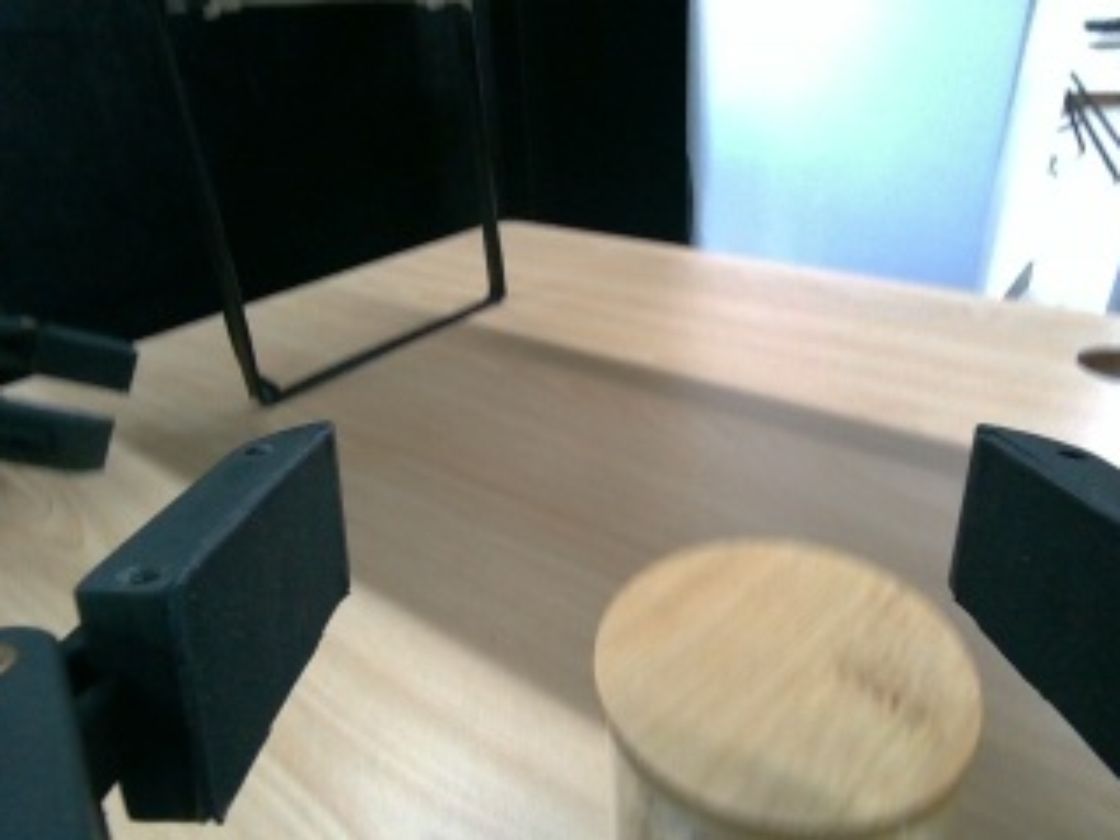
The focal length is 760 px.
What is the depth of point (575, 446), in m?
0.37
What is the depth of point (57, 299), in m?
1.12
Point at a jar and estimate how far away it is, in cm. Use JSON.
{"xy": [778, 691], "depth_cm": 13.0}
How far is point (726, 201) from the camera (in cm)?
194.7
